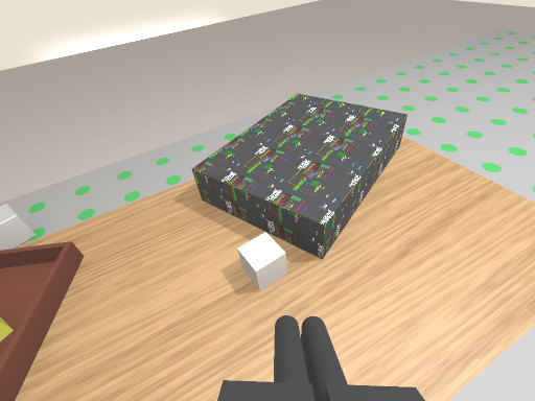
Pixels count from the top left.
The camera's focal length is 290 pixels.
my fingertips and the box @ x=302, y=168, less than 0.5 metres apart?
yes
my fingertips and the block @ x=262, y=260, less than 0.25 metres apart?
yes
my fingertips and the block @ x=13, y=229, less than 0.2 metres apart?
no
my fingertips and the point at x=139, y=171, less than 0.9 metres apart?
yes
